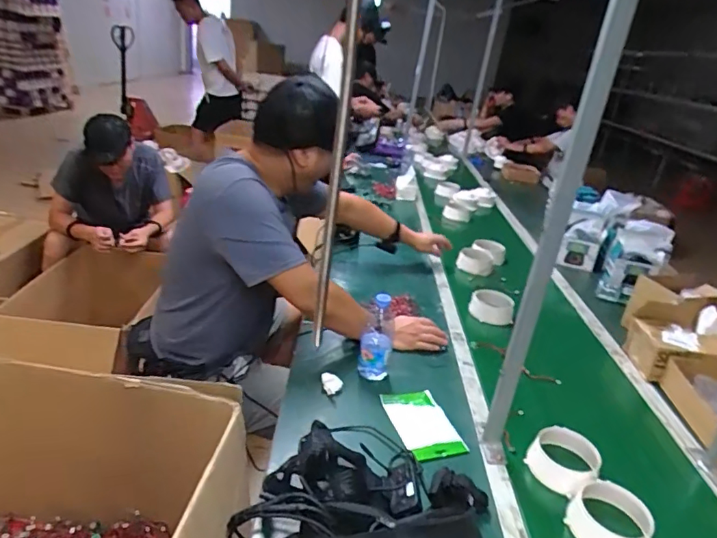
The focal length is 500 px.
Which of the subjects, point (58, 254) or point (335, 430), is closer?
point (335, 430)

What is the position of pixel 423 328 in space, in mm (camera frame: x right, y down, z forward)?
(157, 146, 1224)

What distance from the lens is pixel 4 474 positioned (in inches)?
34.82

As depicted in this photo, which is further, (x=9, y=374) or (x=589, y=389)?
(x=589, y=389)

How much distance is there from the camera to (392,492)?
783 millimetres

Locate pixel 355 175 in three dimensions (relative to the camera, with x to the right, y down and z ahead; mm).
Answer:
(-16, -472, 2543)

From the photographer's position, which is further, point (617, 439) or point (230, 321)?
point (230, 321)

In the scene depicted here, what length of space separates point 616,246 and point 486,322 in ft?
2.09

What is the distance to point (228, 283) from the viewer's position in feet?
3.70

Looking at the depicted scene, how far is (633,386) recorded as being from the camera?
1.22m

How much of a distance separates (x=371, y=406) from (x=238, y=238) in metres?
0.45

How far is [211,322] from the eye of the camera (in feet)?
3.92

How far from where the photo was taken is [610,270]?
1667mm

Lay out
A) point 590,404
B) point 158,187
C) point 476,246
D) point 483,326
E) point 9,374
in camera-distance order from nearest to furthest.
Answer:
point 9,374 < point 590,404 < point 483,326 < point 476,246 < point 158,187

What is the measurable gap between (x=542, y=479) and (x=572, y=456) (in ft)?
0.25

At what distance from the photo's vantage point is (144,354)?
1.27m

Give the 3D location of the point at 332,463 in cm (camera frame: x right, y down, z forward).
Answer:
(-4.3, 33.0, 85.2)

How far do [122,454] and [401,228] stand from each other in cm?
96.5

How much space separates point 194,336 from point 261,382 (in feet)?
0.68

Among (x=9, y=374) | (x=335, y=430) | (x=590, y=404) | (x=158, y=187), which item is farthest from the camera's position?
(x=158, y=187)

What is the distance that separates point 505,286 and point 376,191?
2.621 feet

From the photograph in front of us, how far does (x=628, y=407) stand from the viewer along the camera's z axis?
114.6cm

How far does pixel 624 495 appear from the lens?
83.5 cm
